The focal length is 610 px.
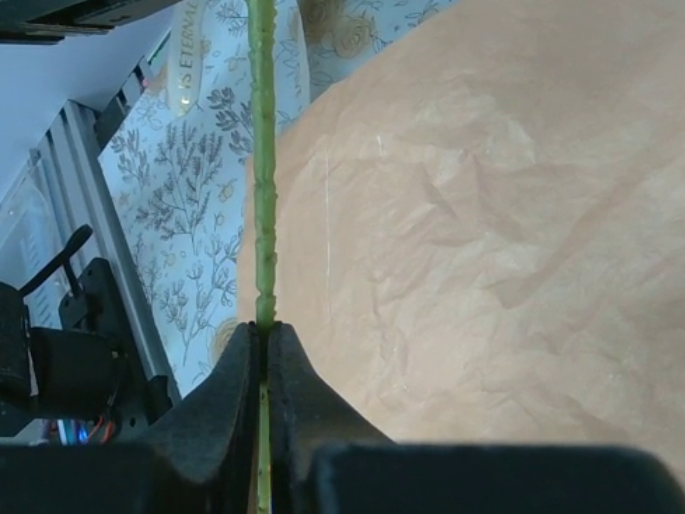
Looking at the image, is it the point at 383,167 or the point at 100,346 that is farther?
the point at 100,346

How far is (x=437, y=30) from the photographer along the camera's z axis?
11.48 inches

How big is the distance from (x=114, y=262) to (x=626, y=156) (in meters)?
0.368

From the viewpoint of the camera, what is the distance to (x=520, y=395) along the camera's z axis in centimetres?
25.8

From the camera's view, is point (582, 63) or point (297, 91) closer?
point (582, 63)

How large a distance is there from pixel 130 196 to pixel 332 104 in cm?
22.5

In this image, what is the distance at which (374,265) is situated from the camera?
30.4 centimetres

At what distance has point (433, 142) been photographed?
0.959 feet

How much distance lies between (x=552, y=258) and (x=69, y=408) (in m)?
0.314

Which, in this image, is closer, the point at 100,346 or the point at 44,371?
the point at 44,371

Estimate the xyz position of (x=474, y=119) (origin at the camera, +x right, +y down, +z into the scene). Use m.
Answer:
(0.058, -0.062, 0.283)

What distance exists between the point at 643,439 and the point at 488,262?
8.8 cm

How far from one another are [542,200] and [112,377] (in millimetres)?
302

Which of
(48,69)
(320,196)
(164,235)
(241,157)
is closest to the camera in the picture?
(320,196)

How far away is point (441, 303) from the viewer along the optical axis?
283 millimetres

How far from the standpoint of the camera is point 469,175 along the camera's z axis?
11.14 inches

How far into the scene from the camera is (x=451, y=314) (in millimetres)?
279

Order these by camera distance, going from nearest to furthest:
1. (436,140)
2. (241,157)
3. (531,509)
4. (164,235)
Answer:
1. (531,509)
2. (436,140)
3. (241,157)
4. (164,235)

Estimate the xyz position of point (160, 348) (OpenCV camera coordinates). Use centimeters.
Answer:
(-13.0, 6.5, 42.1)

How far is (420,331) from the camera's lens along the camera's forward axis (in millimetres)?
287

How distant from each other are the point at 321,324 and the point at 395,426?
0.065 m

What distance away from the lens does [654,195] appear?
0.798 ft

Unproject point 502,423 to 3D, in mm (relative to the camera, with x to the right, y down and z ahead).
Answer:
(65, 69, 261)
